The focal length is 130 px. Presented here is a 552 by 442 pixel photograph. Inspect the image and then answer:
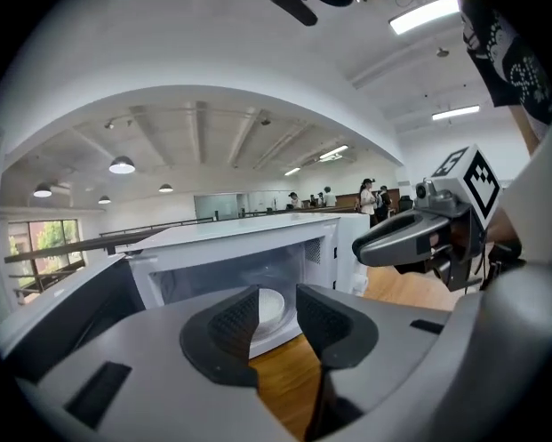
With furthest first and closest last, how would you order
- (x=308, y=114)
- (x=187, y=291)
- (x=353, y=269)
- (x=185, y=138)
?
(x=185, y=138)
(x=308, y=114)
(x=187, y=291)
(x=353, y=269)

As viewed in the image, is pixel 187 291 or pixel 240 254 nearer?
pixel 240 254

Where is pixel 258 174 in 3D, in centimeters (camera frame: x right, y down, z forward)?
(-71.6, -186.4, 520.6)

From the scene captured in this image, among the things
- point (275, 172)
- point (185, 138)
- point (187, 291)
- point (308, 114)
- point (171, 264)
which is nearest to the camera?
point (171, 264)

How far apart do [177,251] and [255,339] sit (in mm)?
208

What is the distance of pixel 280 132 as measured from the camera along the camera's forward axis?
135.29 inches

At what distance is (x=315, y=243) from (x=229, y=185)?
5.238 meters

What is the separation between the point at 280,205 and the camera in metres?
5.063

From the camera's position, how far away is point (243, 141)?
3.671 m

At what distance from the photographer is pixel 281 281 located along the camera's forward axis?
1.288 feet

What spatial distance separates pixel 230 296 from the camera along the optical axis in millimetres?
81

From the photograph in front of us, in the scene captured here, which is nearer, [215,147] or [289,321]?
[289,321]

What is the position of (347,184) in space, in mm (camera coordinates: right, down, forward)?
(2664, -1375, 4589)

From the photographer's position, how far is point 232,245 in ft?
0.537

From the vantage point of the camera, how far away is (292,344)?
21.9cm

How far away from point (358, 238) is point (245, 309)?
162mm

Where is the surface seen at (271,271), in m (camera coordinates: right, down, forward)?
(-0.016, 0.179, 0.456)

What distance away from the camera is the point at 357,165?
4.282 meters

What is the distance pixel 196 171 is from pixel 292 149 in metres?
3.574

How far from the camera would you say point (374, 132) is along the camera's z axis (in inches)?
80.24

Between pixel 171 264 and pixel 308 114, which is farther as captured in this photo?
pixel 308 114

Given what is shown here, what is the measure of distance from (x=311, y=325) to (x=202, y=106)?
352.7 centimetres

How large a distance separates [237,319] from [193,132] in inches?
169.48
